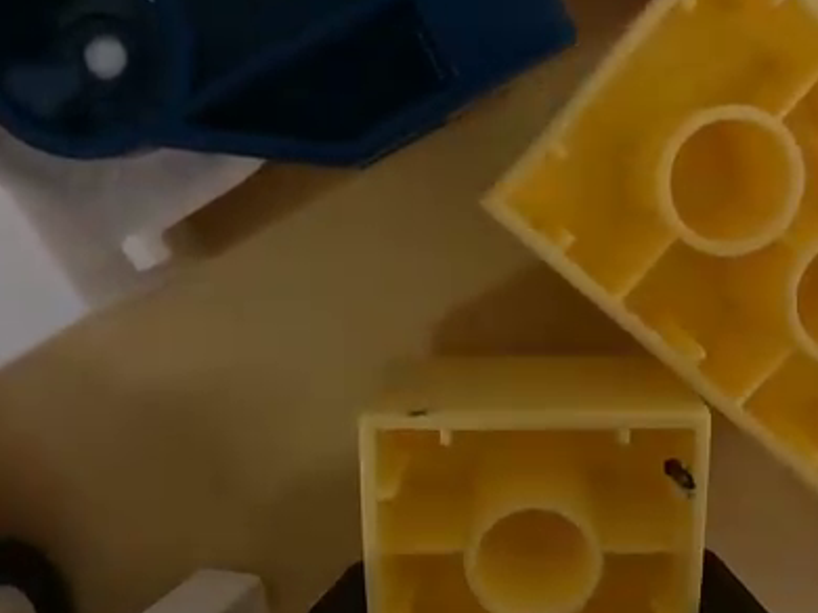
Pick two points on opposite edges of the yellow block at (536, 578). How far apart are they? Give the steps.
True span ≈ 3.0 cm
Edge pixels: (366, 578), (699, 578)
Span in the image = 699 − 366 = 333 px
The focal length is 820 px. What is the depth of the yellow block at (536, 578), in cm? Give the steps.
Depth = focal length × true span / span in the image = 820 × 3.0 / 333 = 7.4 cm
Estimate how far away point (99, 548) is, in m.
0.098
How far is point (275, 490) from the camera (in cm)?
9.8
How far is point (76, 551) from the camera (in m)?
0.098
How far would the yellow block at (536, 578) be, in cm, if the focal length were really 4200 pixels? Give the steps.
Depth = focal length × true span / span in the image = 4200 × 3.0 / 333 = 37.8 cm
